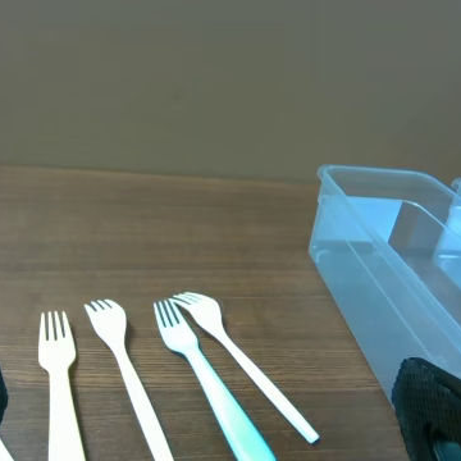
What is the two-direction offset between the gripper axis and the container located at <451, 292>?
262 mm to the right / 177 mm down
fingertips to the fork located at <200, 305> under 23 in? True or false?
true
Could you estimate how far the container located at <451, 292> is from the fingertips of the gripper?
432 mm
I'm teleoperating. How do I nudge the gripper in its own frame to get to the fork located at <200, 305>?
3 mm to the left / 146 mm down / 229 mm forward
